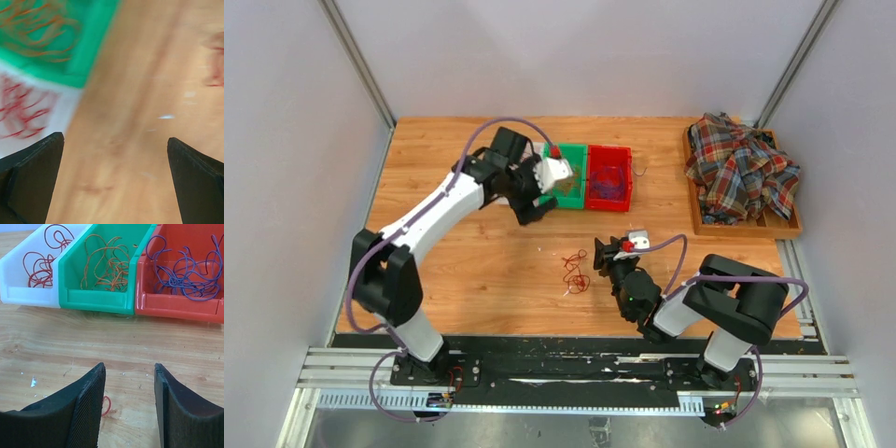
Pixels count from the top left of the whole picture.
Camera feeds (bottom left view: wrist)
Q1. What left-right shift would put the TCP in line with the red bin at pixel 178,308 in mm? No need to be exact. Say it as you would aloud.
A1. Fifty-six millimetres to the right

Q2. What left-right shift would put the TCP in line with the white bin at pixel 25,293 in mm? No need to be exact. Say it as you would aloud.
A2. One hundred seventy-nine millimetres to the left

Q3. What left-right shift would put the TCP in line with the green bin at pixel 94,298 in mm? No need to be exact. Say it as you would aloud.
A3. Fifty-eight millimetres to the left

Q4. From where this photo was taken, how far away is the green bin at pixel 94,298 in mm? No need to be exact. Say it as you would aloud.
A4. Three hundred three millimetres

